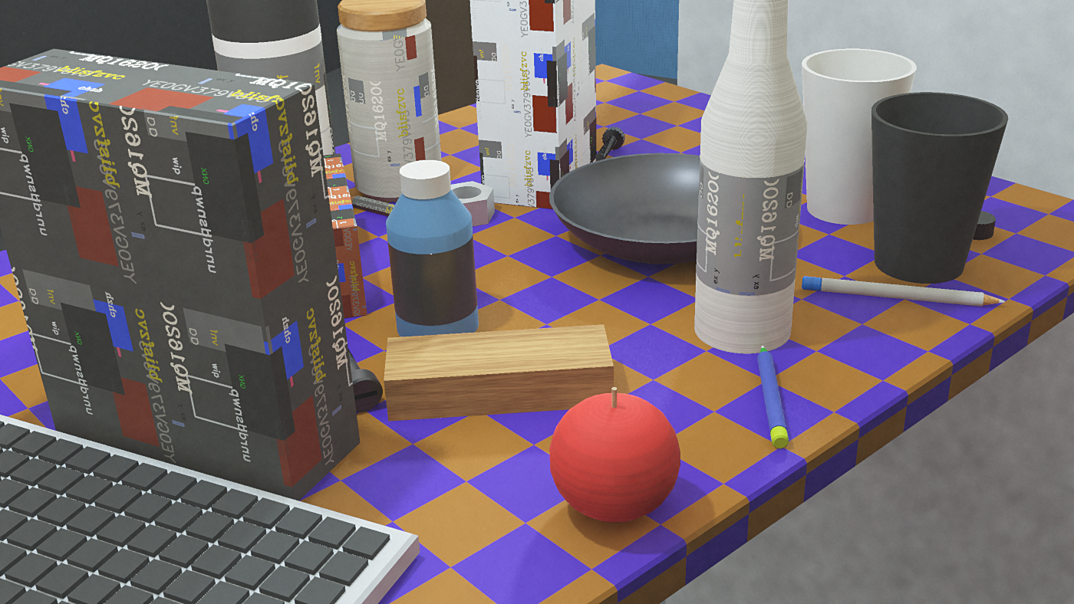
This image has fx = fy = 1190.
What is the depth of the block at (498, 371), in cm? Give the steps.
Physical size ≈ 12.8 cm
Edge pixels: (383, 379), (613, 365)
Size in pixels = √((613 - 383)² + (379 - 365)²) = 230 px
Depth = focal length · physical size / size in pixels = 1190 · 12.8 / 230 = 66.2 cm
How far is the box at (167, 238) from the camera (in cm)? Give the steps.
Physical size ≈ 21.3 cm
Edge pixels: (145, 61), (197, 472)
Size in pixels = √((197 - 145)² + (472 - 61)²) = 414 px
Depth = focal length · physical size / size in pixels = 1190 · 21.3 / 414 = 61.2 cm
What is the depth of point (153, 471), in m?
0.605
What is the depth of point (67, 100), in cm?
54.5
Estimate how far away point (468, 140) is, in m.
1.058
